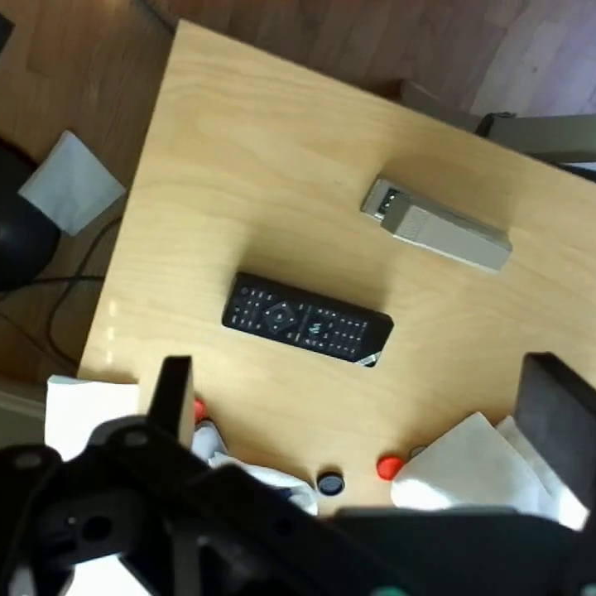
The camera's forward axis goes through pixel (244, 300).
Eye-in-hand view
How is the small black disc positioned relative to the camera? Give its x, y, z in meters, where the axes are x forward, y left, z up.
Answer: (0.679, -0.098, -0.203)
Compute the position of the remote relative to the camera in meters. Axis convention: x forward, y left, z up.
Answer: (0.570, -0.061, -0.018)
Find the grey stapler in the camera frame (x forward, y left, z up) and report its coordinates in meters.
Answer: (0.512, -0.169, 0.061)
